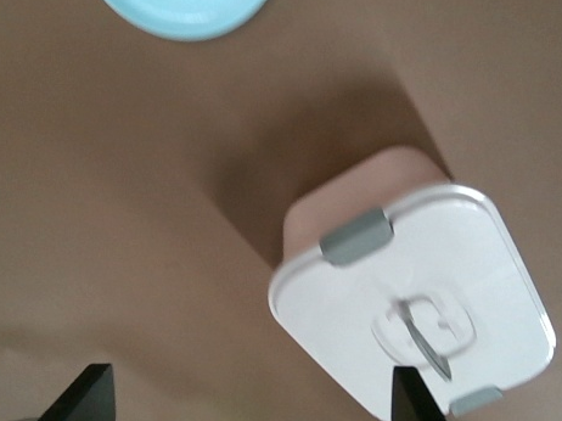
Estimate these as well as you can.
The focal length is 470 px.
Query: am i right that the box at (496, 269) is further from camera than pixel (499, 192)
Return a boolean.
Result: false
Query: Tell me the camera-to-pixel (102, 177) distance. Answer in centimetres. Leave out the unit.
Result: 54.5
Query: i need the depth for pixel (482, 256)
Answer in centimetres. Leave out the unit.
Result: 44.9
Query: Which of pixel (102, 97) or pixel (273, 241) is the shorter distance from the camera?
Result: pixel (102, 97)
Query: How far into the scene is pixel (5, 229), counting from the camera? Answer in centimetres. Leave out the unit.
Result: 57.5
